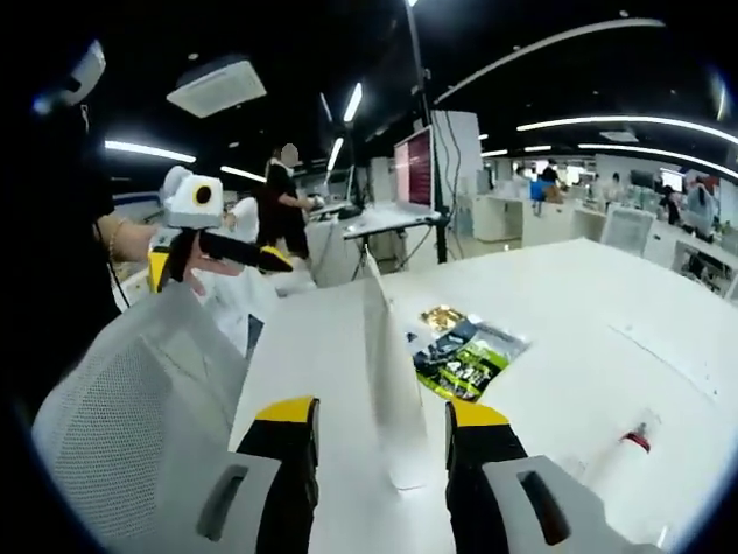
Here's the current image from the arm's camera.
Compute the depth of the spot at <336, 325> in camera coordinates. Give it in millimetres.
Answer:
430 mm
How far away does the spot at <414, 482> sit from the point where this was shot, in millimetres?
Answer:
120 mm
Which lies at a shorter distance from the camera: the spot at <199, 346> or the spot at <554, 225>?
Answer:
the spot at <199, 346>
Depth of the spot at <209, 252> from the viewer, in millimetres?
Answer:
272 mm
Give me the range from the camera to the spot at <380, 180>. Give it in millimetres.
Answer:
5159 mm
